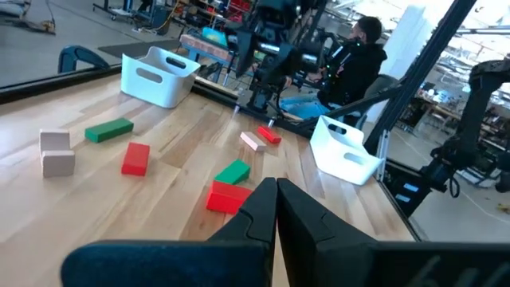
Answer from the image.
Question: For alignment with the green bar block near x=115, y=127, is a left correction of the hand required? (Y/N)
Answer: Y

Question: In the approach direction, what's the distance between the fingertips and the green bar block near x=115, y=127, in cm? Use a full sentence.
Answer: The green bar block near x=115, y=127 lies ahead of the gripper tips, along the gripper axis, by 30.2cm.

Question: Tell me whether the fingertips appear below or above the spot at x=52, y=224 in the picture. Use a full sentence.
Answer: The fingertips appear above the spot at x=52, y=224 in the picture.

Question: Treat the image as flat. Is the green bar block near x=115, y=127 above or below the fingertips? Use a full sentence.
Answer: In the image, the green bar block near x=115, y=127 is above the fingertips.

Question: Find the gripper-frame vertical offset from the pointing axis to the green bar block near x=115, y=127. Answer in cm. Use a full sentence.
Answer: For the arm to point straight at the green bar block near x=115, y=127, its up/down shift in the tool frame is 5.9cm down.

